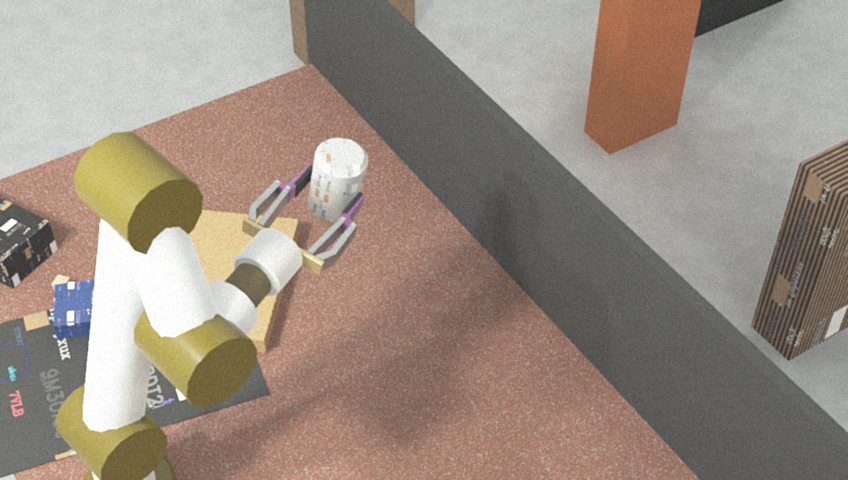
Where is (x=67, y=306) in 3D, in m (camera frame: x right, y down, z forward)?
(-0.520, 0.097, 1.776)

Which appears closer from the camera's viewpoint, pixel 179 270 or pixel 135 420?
pixel 179 270

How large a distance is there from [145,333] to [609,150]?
2280 millimetres

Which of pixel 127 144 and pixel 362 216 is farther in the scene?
pixel 362 216

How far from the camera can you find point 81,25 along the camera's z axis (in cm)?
385.8

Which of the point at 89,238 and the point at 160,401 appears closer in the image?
the point at 160,401

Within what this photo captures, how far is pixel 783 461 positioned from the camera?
4.685 feet

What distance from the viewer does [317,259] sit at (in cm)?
143.3

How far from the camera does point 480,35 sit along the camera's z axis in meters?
3.83

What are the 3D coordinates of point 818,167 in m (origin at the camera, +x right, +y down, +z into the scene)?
(0.839, -0.154, 2.589)

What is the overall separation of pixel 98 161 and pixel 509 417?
0.70 metres

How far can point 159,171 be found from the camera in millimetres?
1247

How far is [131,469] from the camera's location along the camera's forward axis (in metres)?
1.46

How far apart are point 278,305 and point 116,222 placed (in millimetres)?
587

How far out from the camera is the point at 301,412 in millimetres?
1685

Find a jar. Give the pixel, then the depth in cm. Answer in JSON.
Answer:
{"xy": [335, 179], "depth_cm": 147.0}

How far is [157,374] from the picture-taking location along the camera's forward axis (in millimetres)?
1728

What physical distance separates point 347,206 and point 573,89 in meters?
2.25
